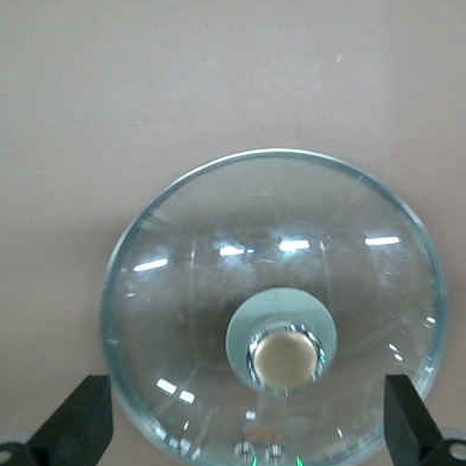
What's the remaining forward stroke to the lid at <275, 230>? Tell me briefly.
Approx. 6 in.
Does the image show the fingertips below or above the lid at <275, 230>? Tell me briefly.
In the image, the fingertips are below the lid at <275, 230>.
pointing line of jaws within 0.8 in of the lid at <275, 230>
Nope
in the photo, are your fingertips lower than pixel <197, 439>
Nope.
